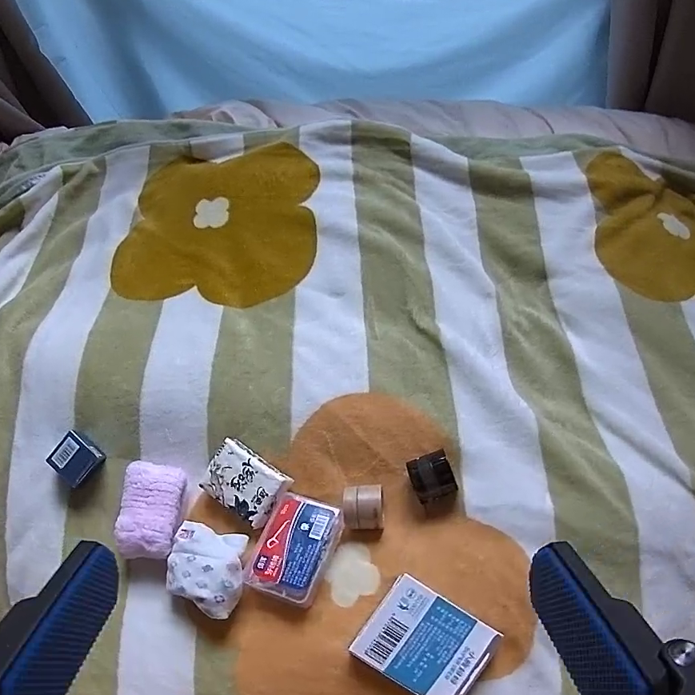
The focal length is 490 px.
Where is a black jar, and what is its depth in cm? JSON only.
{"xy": [431, 479], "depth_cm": 34.9}
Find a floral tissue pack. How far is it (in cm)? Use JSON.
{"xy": [245, 481], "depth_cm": 37.3}
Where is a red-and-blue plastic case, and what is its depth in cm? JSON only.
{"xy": [295, 551], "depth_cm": 33.3}
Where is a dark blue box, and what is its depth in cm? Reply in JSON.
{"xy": [73, 457], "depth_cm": 39.2}
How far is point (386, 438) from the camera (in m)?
0.390
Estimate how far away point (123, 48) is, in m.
0.669
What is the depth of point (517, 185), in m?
0.493
